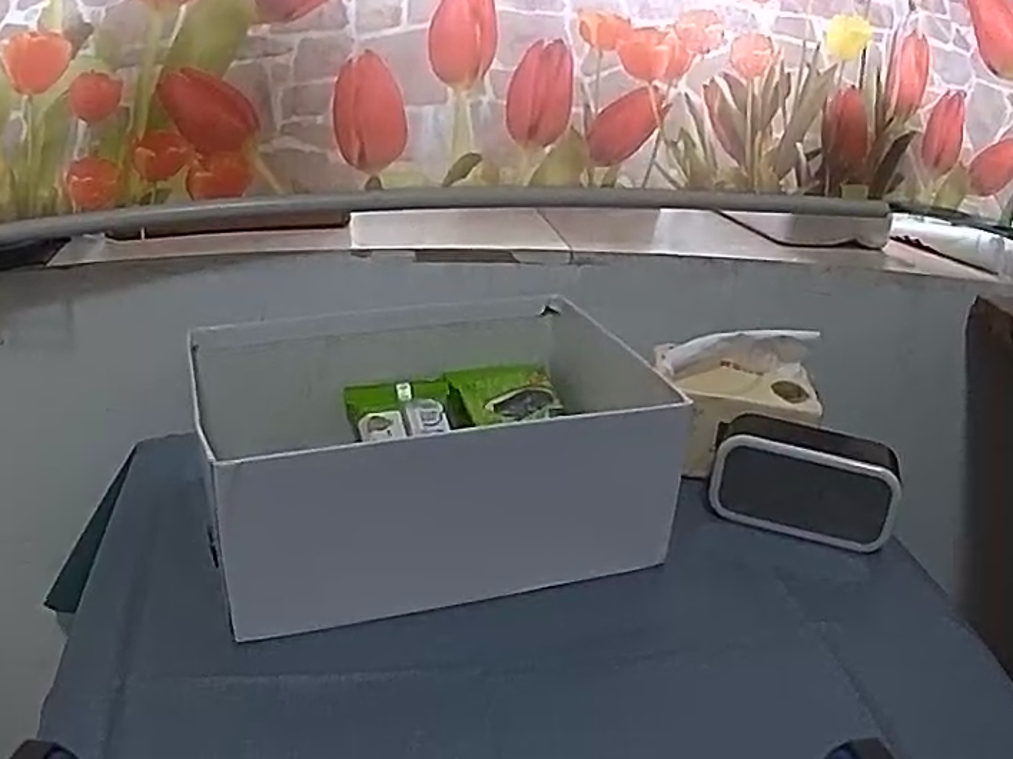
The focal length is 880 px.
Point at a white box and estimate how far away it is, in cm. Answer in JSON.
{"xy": [332, 532], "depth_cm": 47.2}
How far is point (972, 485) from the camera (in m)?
0.95
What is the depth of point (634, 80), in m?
0.69
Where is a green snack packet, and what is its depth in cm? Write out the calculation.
Position in the image: (515, 390)
Edge pixels: (458, 400), (553, 388)
Size in the image = √((553 - 458)² + (400 - 388)²) = 96 px
Physical size ≈ 7.3 cm
Distance from the camera = focal length · physical size / size in the image = 880 · 7.3 / 96 = 66.9 cm
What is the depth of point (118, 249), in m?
0.73
